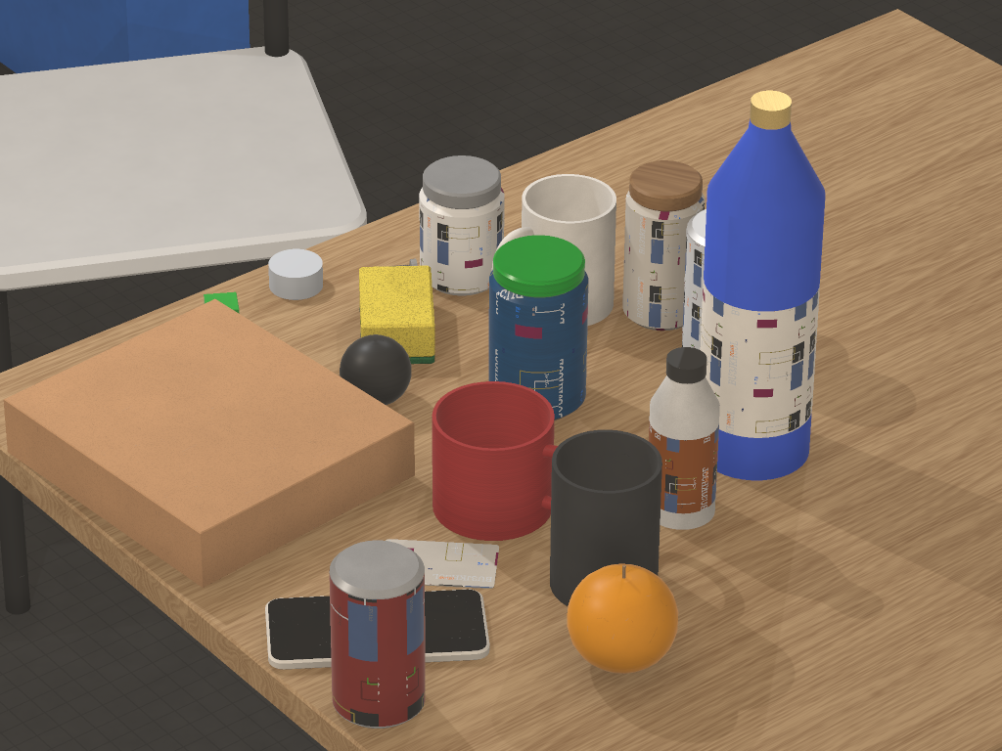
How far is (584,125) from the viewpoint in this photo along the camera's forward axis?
5.266 m

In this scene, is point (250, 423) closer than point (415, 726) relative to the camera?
No

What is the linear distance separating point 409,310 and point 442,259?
83 millimetres

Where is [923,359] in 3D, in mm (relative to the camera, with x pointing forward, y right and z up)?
(3127, 340, 13)

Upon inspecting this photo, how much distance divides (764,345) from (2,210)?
4.871 feet

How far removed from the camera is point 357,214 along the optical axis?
4194mm

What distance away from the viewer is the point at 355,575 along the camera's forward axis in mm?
2679

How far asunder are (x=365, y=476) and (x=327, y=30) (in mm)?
2601

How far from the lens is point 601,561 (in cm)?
281.6

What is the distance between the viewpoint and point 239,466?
114.49 inches

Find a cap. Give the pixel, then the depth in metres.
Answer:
(296, 274), 3.185 metres

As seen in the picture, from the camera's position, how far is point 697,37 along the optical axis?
5471 millimetres

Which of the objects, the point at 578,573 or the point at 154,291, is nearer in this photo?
the point at 578,573

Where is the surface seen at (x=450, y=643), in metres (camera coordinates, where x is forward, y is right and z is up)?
(2.801, -0.036, -0.194)

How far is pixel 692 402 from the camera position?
287.6 cm

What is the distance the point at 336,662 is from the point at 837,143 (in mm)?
901

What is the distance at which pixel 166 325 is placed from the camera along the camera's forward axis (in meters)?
3.068

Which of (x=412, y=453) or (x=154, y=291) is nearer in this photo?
(x=412, y=453)
